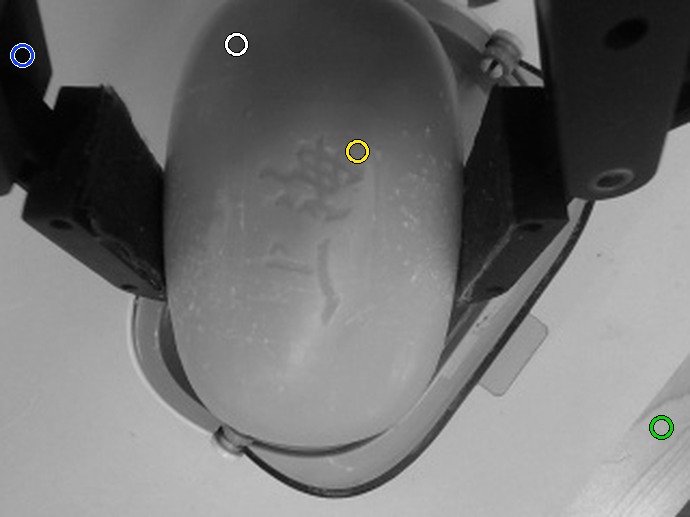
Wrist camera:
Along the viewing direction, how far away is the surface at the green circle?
Roughly 8.2 in
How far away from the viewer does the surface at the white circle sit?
Roughly 3.3 in
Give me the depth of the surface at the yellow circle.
Roughly 3.1 in
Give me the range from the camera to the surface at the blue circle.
Roughly 2.6 in
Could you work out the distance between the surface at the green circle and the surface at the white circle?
Roughly 9.2 in
